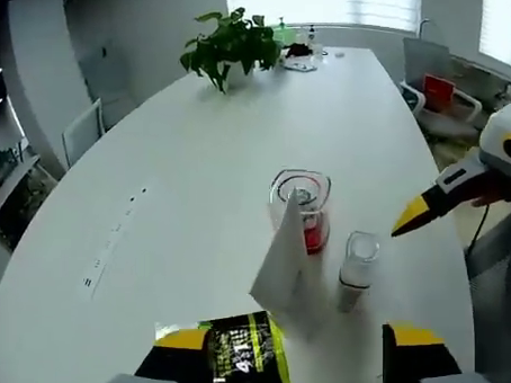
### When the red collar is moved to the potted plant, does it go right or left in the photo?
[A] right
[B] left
[B]

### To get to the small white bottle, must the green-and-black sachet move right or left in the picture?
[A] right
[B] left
[A]

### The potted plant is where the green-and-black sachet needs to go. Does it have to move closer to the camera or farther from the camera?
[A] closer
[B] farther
[B]

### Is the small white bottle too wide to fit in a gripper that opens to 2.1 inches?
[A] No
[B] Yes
[A]

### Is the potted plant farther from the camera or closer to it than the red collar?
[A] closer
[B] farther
[B]

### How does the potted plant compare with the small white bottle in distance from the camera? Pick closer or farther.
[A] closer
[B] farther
[B]

